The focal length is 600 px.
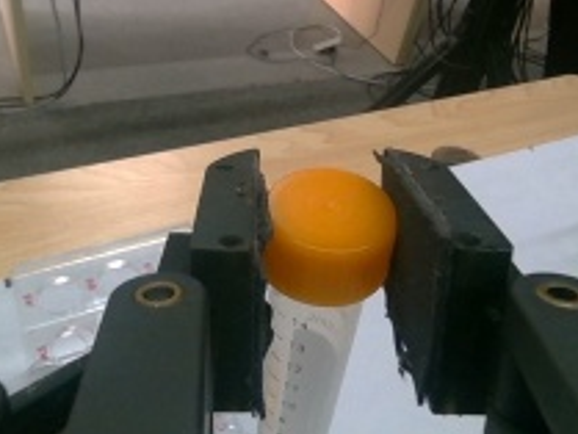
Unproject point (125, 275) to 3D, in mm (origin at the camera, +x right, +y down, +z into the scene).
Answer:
(-67, 24, 243)

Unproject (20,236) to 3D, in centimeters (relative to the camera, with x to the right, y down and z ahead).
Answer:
(-16.6, 1.2, 36.3)

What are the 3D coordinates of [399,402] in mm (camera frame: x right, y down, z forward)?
(54, 92, 304)

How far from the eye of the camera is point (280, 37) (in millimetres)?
2028

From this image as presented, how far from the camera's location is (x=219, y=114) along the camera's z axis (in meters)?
1.632

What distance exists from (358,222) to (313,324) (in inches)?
0.76

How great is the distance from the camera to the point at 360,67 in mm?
1953

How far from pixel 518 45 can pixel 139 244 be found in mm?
1558

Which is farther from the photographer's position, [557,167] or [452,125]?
[452,125]

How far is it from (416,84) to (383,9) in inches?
19.81

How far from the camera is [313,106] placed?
5.703ft

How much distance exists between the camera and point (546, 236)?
415mm

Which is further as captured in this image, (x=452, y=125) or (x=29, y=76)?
(x=29, y=76)

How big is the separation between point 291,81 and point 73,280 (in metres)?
1.651

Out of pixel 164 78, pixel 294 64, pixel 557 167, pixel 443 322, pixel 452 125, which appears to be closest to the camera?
pixel 443 322

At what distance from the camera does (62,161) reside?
1391mm

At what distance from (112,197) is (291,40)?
172.4 centimetres

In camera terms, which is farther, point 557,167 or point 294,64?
point 294,64

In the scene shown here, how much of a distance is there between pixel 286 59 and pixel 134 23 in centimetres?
51.7

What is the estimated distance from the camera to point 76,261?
0.786 feet

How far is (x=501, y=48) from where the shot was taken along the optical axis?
1548 millimetres

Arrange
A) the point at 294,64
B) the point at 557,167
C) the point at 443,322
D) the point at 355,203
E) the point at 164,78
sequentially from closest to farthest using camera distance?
the point at 443,322
the point at 355,203
the point at 557,167
the point at 164,78
the point at 294,64

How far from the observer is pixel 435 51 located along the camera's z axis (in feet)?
5.251
